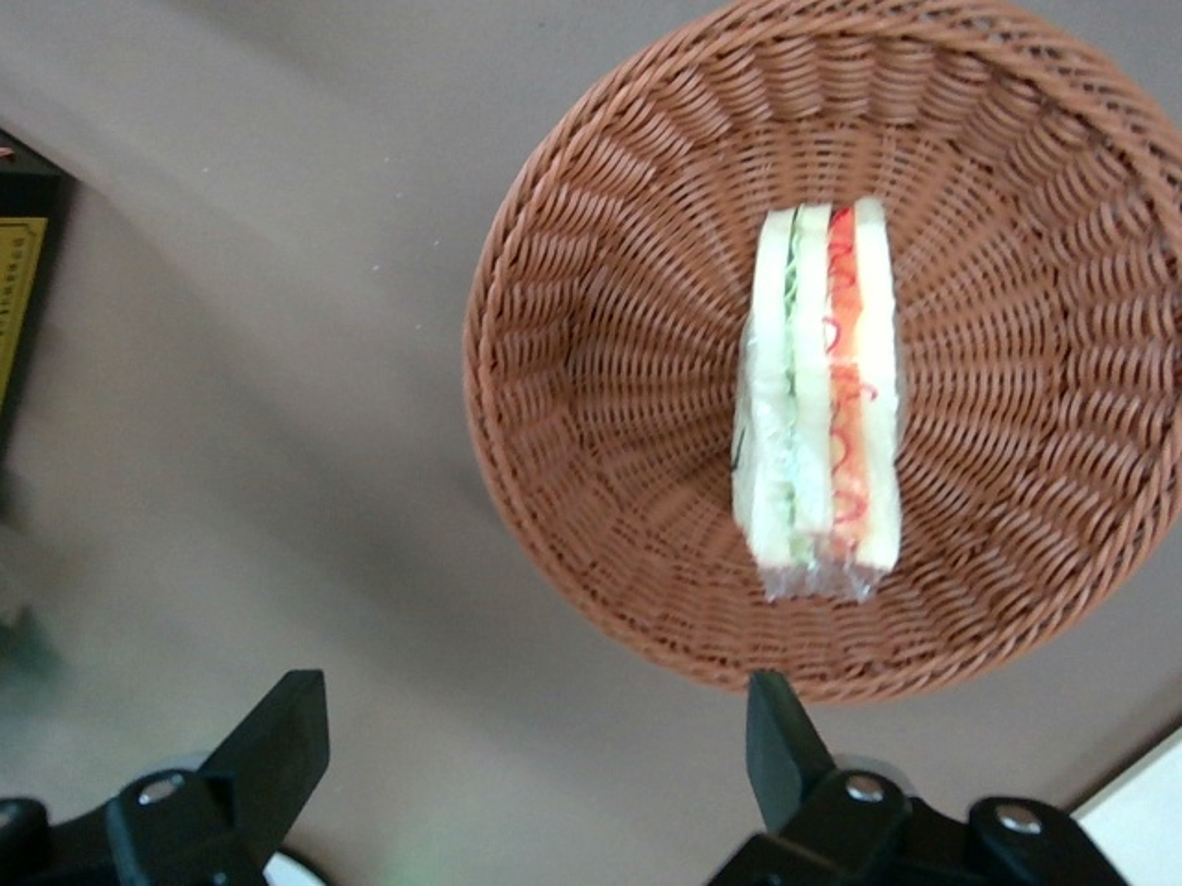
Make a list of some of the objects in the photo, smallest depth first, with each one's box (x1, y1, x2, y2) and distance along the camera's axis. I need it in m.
- wrapped sandwich: [731, 198, 901, 600]; 0.232 m
- brown wicker basket: [465, 0, 1182, 701]; 0.279 m

